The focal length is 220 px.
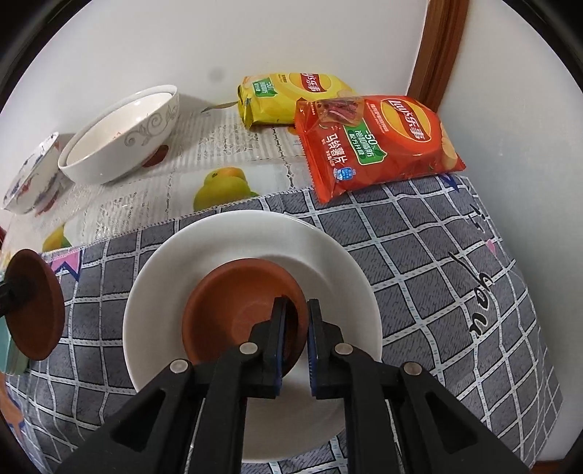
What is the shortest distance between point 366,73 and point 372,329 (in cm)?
44.6

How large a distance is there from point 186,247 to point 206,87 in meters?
0.332

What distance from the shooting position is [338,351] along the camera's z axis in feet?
0.246

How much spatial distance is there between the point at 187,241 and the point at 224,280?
3.0 cm

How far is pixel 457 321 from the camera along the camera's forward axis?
0.136m

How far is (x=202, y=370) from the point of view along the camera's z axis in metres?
0.068

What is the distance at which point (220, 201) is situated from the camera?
0.194 meters

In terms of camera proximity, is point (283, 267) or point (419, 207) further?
point (419, 207)

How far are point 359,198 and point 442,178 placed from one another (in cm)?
12.6

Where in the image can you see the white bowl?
(251,240)

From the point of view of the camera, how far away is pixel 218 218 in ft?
0.376

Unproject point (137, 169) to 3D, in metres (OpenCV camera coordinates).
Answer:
(-0.200, -0.100, 0.219)

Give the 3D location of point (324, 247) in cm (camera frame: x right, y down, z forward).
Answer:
(1.4, -0.1, 11.3)

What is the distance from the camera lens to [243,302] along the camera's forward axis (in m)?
0.126

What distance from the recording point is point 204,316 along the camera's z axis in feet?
0.379

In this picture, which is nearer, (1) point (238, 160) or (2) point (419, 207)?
(2) point (419, 207)

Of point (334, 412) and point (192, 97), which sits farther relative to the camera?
point (192, 97)

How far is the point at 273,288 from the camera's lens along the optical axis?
0.121 meters
